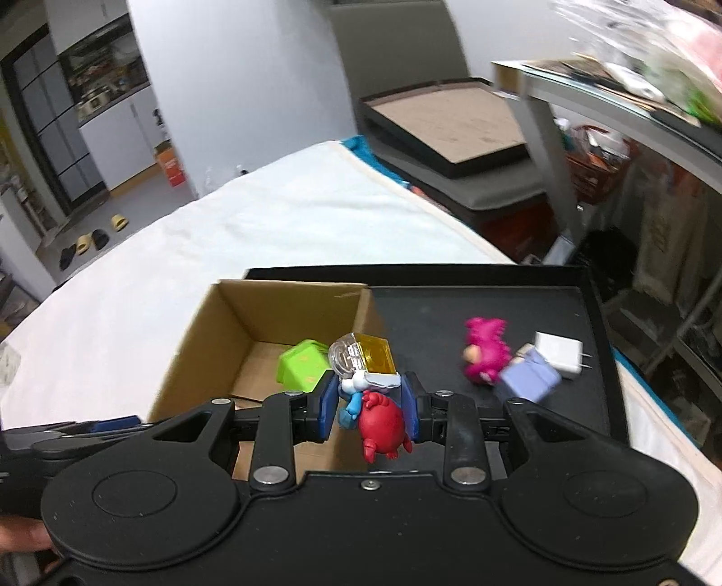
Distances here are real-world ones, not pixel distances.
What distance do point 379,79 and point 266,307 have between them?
0.674 meters

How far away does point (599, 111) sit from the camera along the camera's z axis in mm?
211

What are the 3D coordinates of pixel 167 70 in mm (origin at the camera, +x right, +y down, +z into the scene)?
(-833, -932, 949)

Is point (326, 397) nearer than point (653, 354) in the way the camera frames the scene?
Yes

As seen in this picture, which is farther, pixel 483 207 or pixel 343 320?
pixel 483 207

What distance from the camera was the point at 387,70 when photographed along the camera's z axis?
683mm

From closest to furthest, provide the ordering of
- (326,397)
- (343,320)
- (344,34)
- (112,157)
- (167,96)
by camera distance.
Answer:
(326,397)
(343,320)
(344,34)
(167,96)
(112,157)

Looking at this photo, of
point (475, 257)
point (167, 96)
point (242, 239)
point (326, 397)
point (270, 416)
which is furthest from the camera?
point (167, 96)

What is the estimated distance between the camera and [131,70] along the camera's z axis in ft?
5.335

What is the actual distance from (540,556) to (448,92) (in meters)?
0.913

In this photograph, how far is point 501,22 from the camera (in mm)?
576

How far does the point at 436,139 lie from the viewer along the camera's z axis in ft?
1.973

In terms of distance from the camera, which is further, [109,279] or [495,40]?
[495,40]

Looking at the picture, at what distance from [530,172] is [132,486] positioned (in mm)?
669

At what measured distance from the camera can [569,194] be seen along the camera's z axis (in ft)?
1.456

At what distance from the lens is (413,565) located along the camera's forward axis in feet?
0.119

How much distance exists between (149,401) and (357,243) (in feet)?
1.069

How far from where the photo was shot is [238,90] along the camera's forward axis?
117.0 centimetres

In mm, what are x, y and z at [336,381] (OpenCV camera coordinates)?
(-13, 30, 121)

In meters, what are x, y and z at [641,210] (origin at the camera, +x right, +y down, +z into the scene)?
(0.587, -0.191, 0.538)

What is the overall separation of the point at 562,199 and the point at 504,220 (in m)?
0.165

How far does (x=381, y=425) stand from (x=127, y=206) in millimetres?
2400

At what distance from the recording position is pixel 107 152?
1.734 meters
